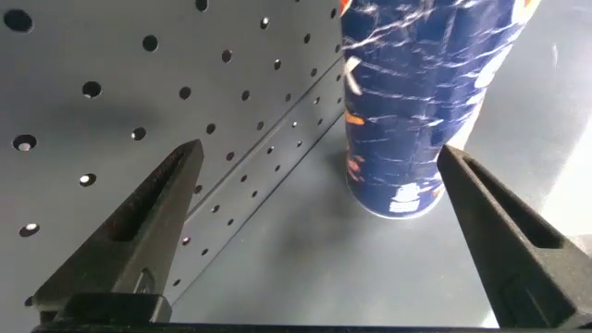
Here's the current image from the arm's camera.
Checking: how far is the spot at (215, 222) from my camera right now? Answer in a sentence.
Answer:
The distance from the camera to the spot at (215, 222) comes out to 18.7 centimetres.
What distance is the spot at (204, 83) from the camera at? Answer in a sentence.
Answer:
The spot at (204, 83) has a depth from the camera of 13.1 centimetres.
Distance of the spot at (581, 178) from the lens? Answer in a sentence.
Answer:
The distance from the camera to the spot at (581, 178) is 19.4 centimetres.
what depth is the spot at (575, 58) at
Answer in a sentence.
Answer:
The z-distance from the camera to the spot at (575, 58) is 24.5 centimetres.
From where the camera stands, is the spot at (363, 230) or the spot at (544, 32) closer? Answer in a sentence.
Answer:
Looking at the spot at (363, 230) and the spot at (544, 32), the camera sits closer to the spot at (363, 230).
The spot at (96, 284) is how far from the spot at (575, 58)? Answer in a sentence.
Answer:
A string stretched from the spot at (575, 58) to the spot at (96, 284) would measure 34.8 centimetres.
